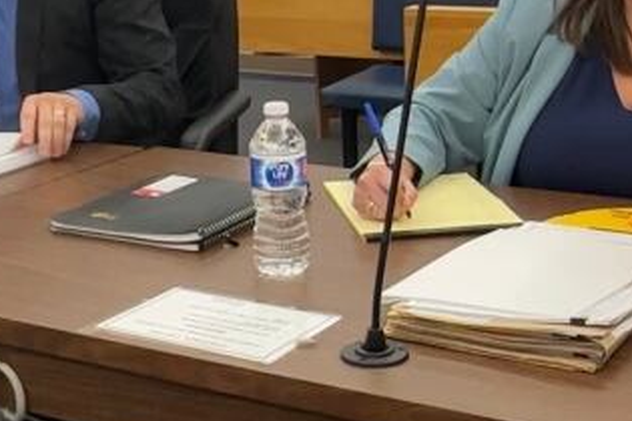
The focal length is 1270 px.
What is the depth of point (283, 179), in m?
1.40
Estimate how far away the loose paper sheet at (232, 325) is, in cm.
118.6
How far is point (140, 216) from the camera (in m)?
1.51
